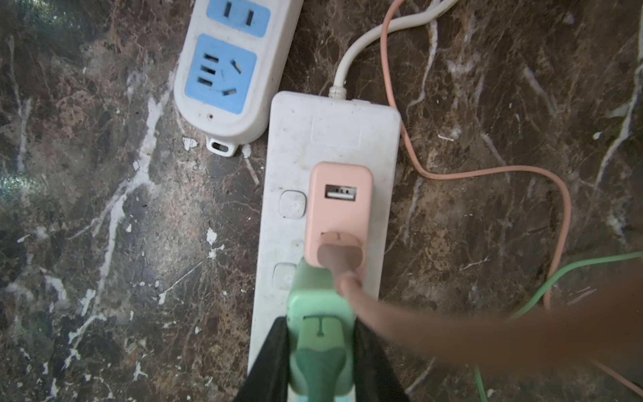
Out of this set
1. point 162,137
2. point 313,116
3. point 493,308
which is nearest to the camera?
point 313,116

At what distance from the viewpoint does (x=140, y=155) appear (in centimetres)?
15.6

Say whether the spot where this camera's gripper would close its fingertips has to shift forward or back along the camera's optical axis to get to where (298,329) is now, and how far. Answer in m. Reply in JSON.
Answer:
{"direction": "back", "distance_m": 0.019}

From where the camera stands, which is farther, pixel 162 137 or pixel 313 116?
pixel 162 137

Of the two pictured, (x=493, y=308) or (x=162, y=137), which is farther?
(x=493, y=308)

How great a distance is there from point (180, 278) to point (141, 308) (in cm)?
3.6

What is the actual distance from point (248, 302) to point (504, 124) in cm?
22.8

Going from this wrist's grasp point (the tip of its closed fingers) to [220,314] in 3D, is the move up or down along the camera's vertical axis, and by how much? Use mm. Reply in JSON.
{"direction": "down", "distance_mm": 30}

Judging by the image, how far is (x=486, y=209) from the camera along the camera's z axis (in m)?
0.17

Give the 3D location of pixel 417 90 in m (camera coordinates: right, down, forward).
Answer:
(0.070, -0.073, 0.162)

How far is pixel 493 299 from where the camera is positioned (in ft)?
0.58

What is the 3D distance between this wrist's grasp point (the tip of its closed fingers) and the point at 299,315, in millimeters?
24

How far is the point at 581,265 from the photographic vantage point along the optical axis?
17.3 cm

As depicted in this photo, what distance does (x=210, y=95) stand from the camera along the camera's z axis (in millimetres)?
128

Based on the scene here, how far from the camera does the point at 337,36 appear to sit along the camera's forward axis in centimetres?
15.6

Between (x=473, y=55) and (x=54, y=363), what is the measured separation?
37.1cm

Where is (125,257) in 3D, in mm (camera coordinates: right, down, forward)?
(-140, 39, 162)

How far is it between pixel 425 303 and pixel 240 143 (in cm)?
17.7

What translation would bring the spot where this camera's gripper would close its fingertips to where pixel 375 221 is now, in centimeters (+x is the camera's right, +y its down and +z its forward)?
(3.3, -3.8, 4.2)

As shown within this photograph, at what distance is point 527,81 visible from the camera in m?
0.17

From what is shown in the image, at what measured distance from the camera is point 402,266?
172mm

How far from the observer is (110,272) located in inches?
6.38

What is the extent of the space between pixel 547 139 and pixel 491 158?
1.79 inches

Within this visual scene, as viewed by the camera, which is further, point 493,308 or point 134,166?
point 493,308

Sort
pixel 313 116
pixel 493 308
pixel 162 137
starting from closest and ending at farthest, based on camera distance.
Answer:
pixel 313 116, pixel 162 137, pixel 493 308

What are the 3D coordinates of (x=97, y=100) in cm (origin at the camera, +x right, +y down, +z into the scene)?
(-15.2, -6.3, 15.3)

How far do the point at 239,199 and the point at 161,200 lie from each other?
0.06m
